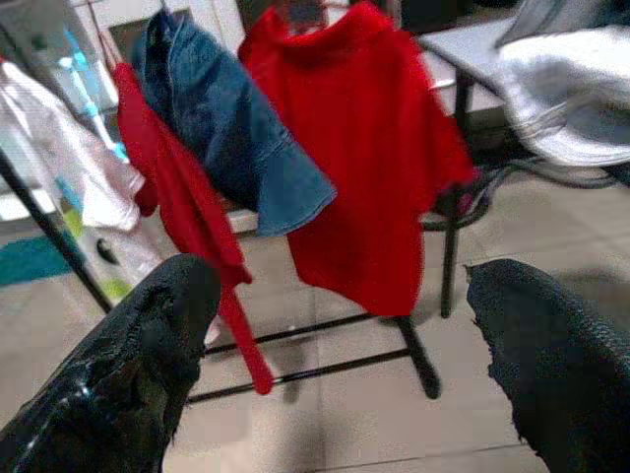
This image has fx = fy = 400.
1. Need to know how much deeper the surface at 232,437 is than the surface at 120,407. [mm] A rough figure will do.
812 mm.
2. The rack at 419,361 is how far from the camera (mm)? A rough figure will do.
903 mm.
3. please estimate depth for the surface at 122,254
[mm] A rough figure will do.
661 mm.
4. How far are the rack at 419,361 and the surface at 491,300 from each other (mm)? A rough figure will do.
878 mm.
